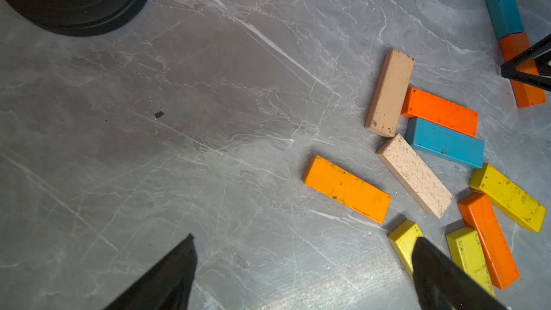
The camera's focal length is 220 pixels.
Distance of the orange-yellow block seen at (327,178) from the gripper fingertips?
11.6cm
Distance of the blue block seen at (429,138) from the gripper fingertips?
19.7cm
Distance of the orange block seen at (475,207) from the gripper fingertips?
23.4cm
